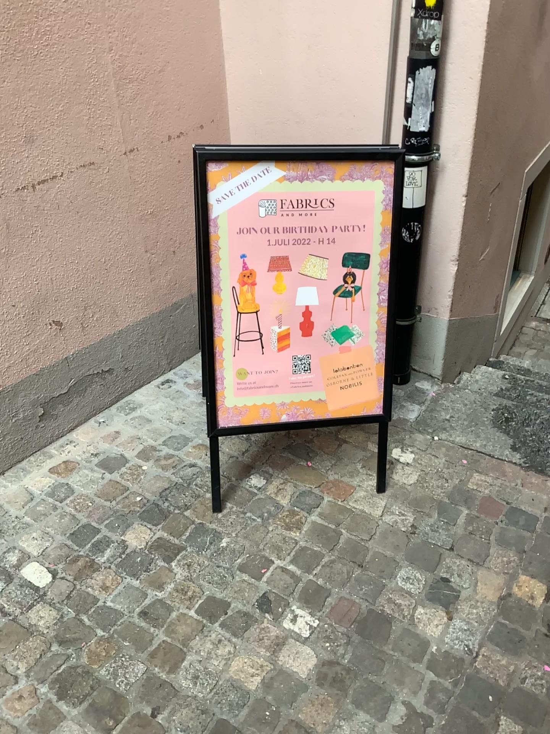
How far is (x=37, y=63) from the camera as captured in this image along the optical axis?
184 centimetres

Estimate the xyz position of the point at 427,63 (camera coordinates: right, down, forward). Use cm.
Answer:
(51, -98, 202)

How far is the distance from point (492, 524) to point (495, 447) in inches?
17.6

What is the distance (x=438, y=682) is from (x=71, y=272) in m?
1.72

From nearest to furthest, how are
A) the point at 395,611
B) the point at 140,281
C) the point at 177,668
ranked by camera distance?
the point at 177,668, the point at 395,611, the point at 140,281

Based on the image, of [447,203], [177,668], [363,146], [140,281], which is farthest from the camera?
[140,281]

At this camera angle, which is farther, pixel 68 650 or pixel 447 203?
pixel 447 203

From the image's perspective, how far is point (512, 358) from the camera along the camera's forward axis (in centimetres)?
384

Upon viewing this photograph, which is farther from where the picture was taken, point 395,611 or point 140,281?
point 140,281

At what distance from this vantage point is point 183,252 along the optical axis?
2607mm

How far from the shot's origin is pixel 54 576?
179cm

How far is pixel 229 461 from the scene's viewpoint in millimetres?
2264

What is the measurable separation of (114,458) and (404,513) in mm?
1063

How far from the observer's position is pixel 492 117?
2.75m

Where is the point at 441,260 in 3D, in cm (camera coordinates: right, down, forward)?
(68, -40, 247)

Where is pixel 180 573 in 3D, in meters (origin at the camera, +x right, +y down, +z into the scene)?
(-0.28, 0.64, 1.82)

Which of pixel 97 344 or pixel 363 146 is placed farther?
pixel 97 344

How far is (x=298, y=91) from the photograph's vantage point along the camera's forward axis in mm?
2422

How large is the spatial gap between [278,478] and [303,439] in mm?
271

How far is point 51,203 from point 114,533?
1.09 metres

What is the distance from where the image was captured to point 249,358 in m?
1.95

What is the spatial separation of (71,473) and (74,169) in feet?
3.47

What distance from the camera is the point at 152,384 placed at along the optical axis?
8.85 ft
